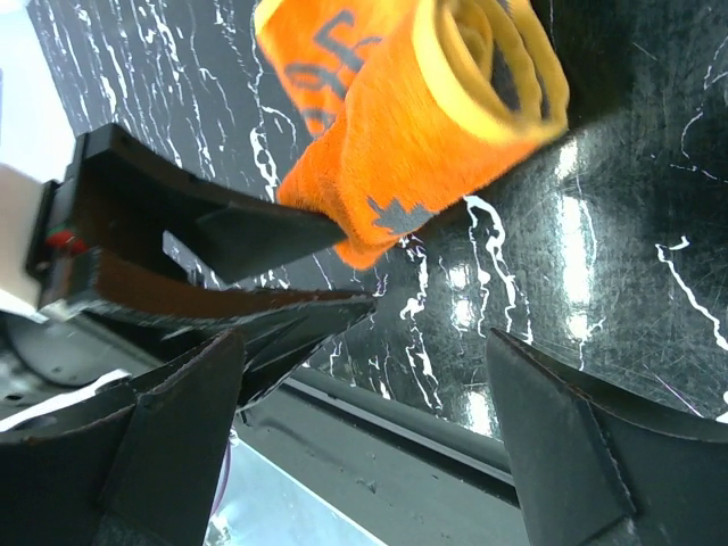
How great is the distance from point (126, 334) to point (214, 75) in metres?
0.261

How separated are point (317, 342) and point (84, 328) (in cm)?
9.6

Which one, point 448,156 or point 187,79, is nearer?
point 448,156

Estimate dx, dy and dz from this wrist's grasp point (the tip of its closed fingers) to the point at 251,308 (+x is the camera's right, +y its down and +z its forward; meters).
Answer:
(-0.043, -0.007, 0.023)

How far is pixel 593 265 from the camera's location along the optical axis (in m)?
0.184

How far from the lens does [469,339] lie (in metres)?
0.247

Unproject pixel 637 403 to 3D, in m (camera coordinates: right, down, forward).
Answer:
(0.051, 0.024, 0.083)

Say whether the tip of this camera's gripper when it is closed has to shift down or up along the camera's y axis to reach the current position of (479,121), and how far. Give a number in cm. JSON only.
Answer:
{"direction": "up", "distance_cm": 7.0}

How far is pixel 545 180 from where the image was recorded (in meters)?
0.186

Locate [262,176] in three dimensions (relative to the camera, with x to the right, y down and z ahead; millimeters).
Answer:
(-82, -78, 343)

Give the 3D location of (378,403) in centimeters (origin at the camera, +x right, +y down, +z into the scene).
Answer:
(0.7, 9.6, 34.0)

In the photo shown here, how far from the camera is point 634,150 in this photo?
6.25 inches

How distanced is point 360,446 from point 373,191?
0.847 feet

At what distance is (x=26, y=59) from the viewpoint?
67.1 centimetres

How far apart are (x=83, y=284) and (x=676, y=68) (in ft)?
0.649

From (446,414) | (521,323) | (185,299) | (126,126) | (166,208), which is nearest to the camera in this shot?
(185,299)

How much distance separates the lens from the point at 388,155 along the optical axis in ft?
0.563

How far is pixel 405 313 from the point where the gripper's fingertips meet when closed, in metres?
0.131

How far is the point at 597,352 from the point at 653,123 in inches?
3.79

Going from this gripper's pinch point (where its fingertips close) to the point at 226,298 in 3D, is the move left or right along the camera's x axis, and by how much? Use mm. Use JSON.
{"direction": "left", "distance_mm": 52}

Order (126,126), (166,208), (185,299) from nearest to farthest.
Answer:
(185,299) → (166,208) → (126,126)

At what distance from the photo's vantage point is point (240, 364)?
0.468ft

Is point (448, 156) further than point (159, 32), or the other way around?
point (159, 32)

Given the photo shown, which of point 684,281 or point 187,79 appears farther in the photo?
point 187,79

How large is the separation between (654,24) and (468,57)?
6.3 centimetres

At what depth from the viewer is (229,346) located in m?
0.131

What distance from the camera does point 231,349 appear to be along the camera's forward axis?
13.3 cm
